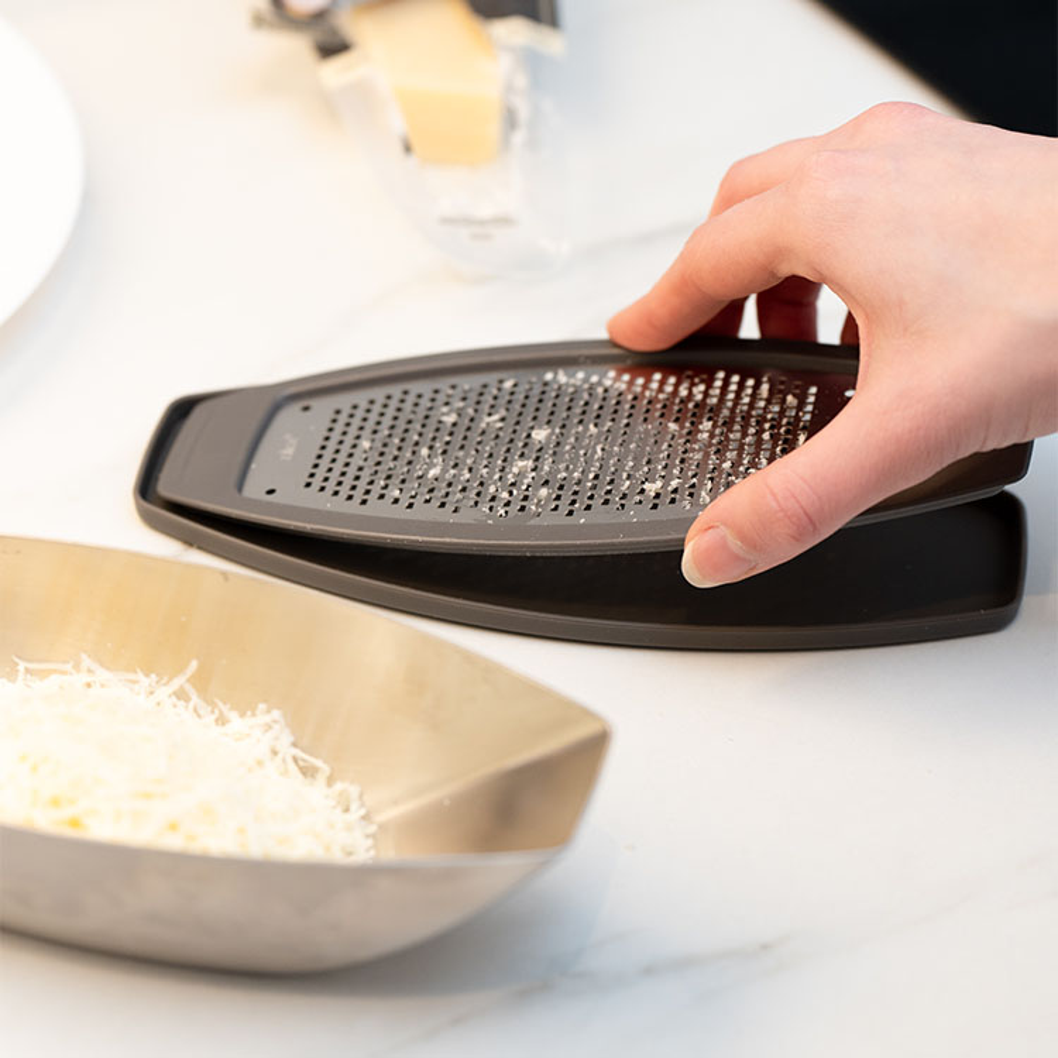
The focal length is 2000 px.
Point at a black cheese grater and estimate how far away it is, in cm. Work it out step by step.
Position in the image: (573, 494)
Edge pixels: (150, 459), (1024, 543)
Apparent size = √((1024 - 150)² + (543 - 459)²) = 878 px
Physical size ≈ 20.3 cm
Distance from the camera = focal length × physical size / apparent size = 2000 × 20.3 / 878 = 46.2 cm
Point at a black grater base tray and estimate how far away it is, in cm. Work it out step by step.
Position in the image: (651, 588)
Edge pixels: (143, 518), (1017, 596)
Apparent size = √((1017 - 143)² + (596 - 518)²) = 877 px
Physical size ≈ 20.0 cm
Distance from the camera = focal length × physical size / apparent size = 2000 × 20.0 / 877 = 45.6 cm
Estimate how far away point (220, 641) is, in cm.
41.7
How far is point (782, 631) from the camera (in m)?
0.447
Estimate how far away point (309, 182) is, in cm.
60.0
